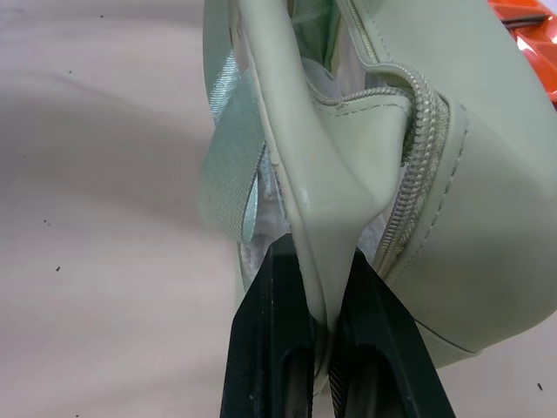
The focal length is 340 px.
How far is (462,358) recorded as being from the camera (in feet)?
0.344

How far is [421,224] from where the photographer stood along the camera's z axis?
74mm

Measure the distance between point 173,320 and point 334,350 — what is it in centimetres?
13.8

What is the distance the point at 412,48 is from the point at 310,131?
0.041 m

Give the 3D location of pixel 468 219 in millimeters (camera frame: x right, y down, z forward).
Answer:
(42, 2, 73)

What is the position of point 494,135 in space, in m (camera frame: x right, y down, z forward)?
(0.045, -0.015, 0.070)

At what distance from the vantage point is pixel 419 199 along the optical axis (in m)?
0.071

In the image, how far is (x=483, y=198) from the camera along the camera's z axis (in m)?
0.072

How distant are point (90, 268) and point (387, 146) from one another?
18.2 centimetres

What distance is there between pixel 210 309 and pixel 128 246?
0.062m

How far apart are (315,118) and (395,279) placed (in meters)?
0.045

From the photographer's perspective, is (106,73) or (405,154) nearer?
(405,154)

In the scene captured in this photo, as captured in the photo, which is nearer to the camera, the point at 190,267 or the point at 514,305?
the point at 514,305

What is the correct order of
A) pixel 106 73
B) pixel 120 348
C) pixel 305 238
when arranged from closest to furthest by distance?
1. pixel 305 238
2. pixel 120 348
3. pixel 106 73

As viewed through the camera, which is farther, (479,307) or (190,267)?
(190,267)

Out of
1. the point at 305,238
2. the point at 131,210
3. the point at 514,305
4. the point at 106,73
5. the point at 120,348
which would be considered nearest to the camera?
the point at 305,238

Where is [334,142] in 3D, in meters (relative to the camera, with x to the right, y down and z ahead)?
(0.012, -0.014, 0.072)

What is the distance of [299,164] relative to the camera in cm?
6.1

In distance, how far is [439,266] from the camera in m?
0.080

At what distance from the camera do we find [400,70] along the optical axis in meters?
0.072

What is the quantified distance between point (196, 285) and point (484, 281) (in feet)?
0.494

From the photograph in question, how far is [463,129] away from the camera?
6.7cm

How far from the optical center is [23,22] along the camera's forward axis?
0.306 metres
